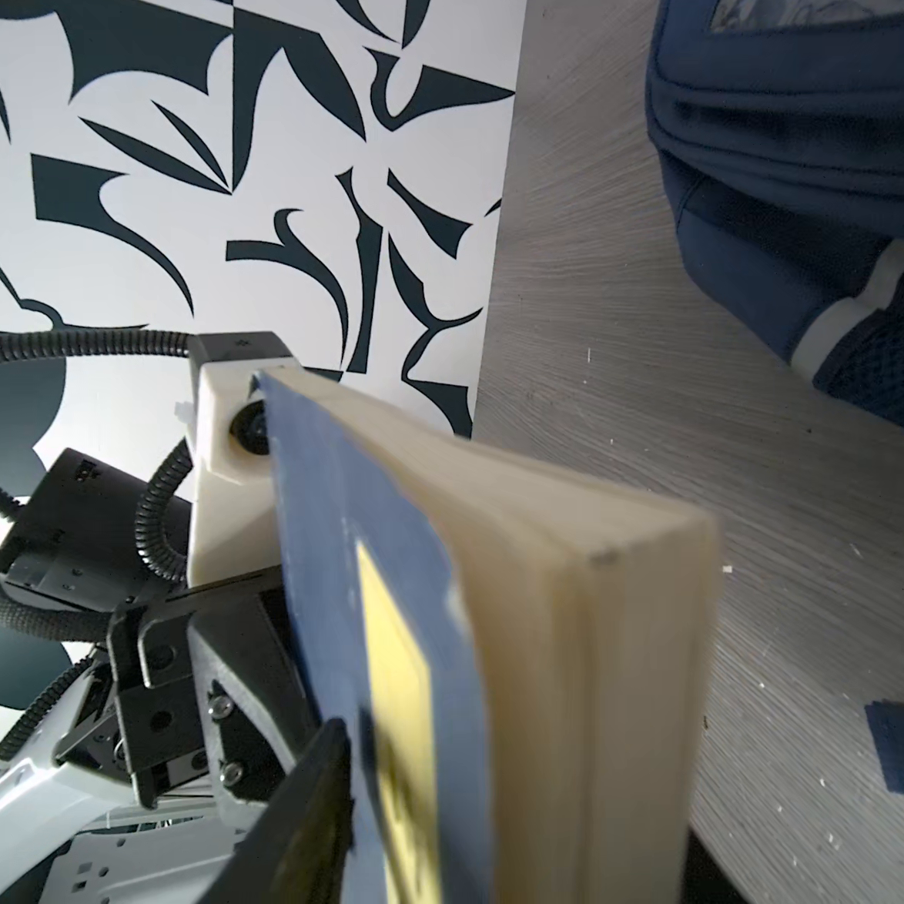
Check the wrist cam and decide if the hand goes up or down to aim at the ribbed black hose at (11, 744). Down
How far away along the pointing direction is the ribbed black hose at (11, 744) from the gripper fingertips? Roughly 4.8 in
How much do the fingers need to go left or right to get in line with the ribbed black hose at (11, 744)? 10.3 in to the left
